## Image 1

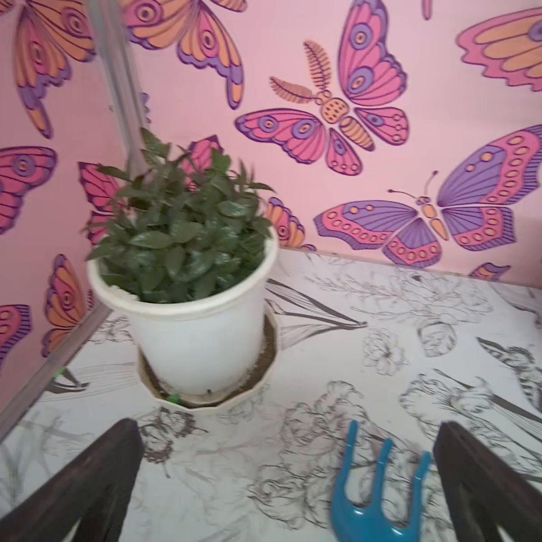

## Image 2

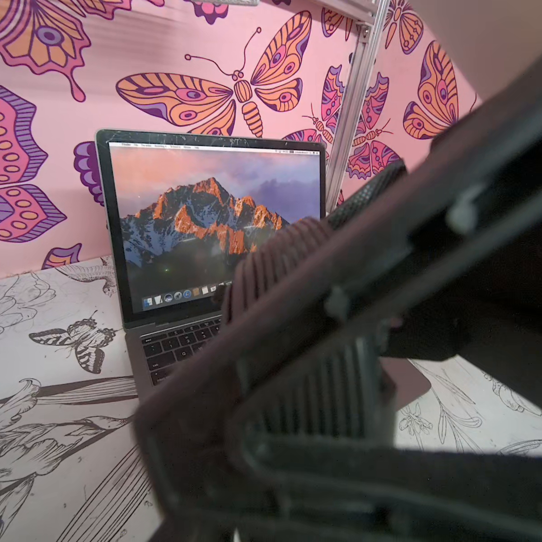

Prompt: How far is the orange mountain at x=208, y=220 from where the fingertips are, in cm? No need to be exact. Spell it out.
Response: Thirty-one centimetres

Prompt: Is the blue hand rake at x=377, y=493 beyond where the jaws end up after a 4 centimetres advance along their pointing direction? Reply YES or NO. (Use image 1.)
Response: YES

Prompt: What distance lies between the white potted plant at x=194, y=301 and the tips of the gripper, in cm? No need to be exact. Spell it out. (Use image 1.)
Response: Fifteen centimetres

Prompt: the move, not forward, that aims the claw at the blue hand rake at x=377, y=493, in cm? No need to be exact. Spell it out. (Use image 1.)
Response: Right eight centimetres, down nineteen centimetres

